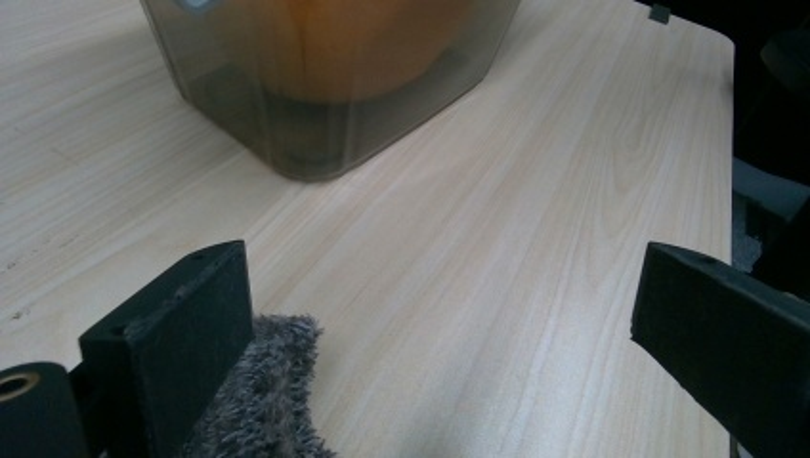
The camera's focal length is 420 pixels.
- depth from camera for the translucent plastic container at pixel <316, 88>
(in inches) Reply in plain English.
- That's 7.0 inches.
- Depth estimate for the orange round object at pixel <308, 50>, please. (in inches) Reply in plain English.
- Around 6.4 inches.
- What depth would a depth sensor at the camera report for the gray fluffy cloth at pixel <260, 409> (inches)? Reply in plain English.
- I'd estimate 5.2 inches.
